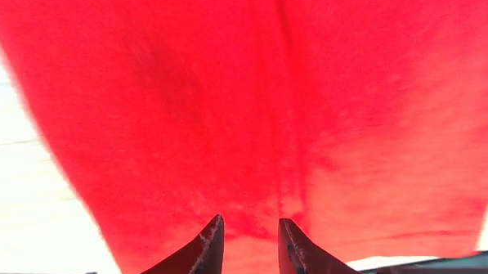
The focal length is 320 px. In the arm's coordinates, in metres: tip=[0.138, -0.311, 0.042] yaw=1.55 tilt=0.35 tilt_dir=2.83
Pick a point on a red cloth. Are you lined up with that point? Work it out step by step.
Red cloth: at (349, 112)
Where the gripper would land: (247, 190)
Offset right in the image ≈ 0.050 m
Offset up in the image ≈ 0.043 m
Image right, in the arm's axes = (cos(yaw), sin(yaw)) = (cos(1.55), sin(1.55)) = (0.021, 1.000)
Image up, in the arm's axes = (-sin(yaw), cos(yaw)) = (-1.000, 0.021)
Move = offset right × image right + offset up × image up = 0.050 × (0.021, 1.000) + 0.043 × (-1.000, 0.021) = (-0.042, 0.051) m
Goal = tip + move = (0.138, -0.311) + (-0.042, 0.051) = (0.096, -0.260) m
Distance to move = √((-0.042)² + 0.051²) = 0.066 m
Lined up (within 0.02 m)? 0.066 ≥ 0.02, so no
